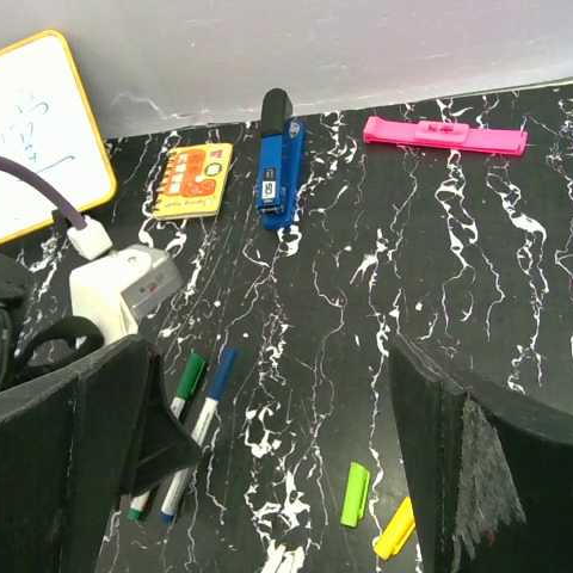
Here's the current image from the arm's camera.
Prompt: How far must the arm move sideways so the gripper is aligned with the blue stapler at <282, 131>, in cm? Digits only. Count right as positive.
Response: +0.4

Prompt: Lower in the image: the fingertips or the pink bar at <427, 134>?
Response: The fingertips

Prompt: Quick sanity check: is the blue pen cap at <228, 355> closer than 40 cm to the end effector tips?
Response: Yes

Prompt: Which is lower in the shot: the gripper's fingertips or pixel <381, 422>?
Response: Pixel <381, 422>

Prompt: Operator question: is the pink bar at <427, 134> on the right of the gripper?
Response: Yes

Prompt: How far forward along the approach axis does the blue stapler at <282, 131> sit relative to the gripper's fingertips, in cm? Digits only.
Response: 34.8

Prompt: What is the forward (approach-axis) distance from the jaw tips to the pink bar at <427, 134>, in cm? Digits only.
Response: 33.7

